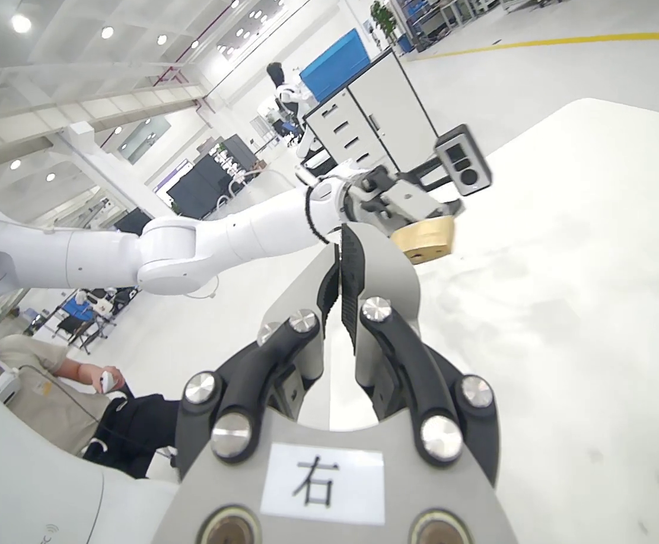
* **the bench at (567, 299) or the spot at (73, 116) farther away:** spot at (73, 116)
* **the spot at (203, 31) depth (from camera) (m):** 5.1
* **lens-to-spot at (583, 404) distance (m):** 0.2
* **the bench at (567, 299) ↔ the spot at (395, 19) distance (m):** 6.9
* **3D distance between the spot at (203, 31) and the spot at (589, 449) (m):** 7.7
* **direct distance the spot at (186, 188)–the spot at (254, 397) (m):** 5.6
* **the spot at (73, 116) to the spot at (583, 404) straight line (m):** 6.2
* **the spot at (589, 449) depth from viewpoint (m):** 0.2
